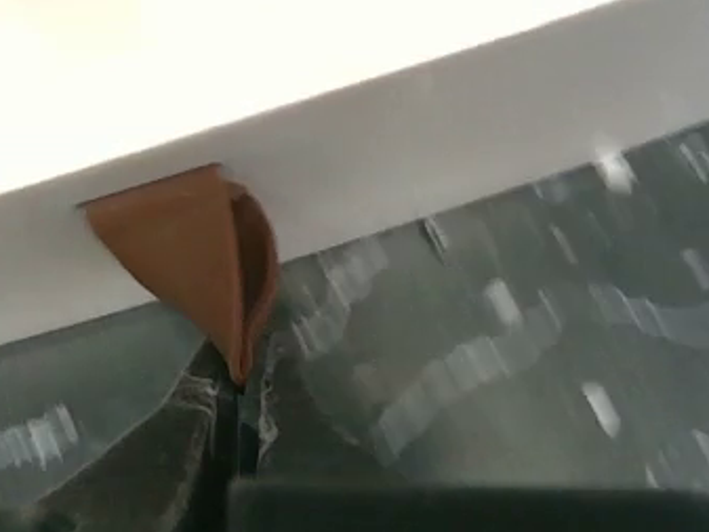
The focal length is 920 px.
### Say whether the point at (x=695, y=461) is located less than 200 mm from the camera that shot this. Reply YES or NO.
YES

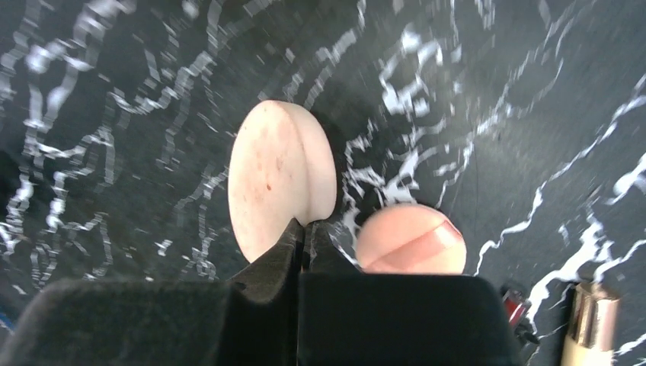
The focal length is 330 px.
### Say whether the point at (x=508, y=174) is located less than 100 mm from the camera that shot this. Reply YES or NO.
NO

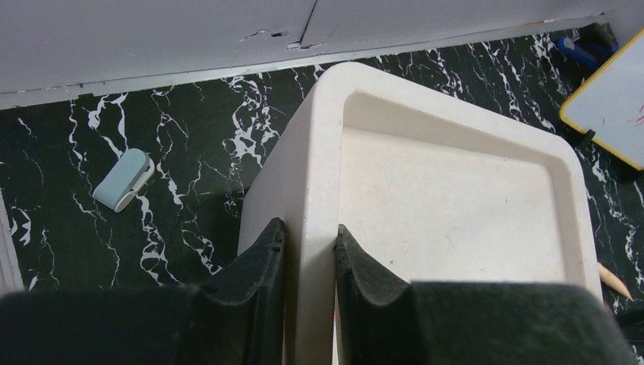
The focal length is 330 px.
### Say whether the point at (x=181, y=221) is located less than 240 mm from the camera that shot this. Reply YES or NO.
NO

